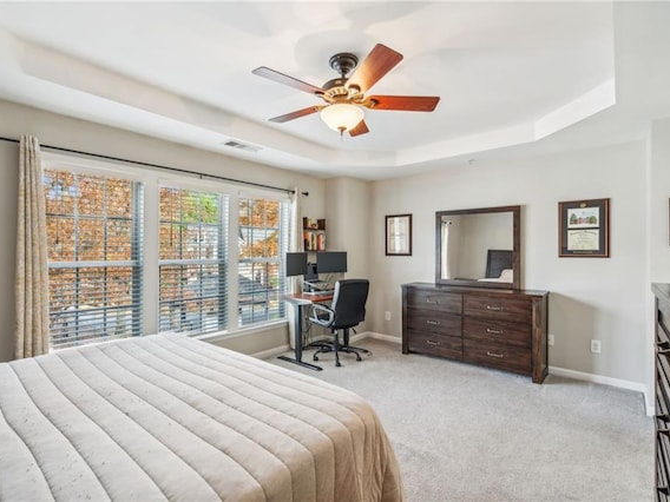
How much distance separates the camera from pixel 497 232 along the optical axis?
4.33m

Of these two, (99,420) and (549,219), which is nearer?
(99,420)

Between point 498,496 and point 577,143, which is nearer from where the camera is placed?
point 498,496

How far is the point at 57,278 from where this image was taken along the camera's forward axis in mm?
2726

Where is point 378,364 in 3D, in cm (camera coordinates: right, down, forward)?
(50, 135, 415)

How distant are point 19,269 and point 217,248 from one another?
1.83 meters

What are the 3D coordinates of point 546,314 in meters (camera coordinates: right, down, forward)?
(2.29, 0.69, 3.91)

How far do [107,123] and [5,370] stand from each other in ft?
6.90

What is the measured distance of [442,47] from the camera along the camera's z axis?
2231 mm

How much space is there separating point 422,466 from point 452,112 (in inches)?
113

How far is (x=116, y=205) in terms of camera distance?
312cm

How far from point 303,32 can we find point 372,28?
15.6 inches

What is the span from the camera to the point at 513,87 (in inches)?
110

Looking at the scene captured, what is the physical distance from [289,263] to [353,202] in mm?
1461

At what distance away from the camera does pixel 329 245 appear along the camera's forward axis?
17.2 feet

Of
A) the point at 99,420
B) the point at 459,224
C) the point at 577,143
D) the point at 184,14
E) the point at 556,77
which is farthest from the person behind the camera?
the point at 459,224

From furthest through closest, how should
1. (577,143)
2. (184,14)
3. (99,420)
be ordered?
(577,143) → (184,14) → (99,420)

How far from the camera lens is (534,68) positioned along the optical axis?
251cm

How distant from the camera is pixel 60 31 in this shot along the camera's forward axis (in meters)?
1.96

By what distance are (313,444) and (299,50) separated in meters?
2.20

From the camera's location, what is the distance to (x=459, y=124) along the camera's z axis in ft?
11.7

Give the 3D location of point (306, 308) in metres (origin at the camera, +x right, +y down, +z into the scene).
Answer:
(-0.41, 0.79, 4.82)

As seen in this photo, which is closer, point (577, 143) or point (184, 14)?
point (184, 14)
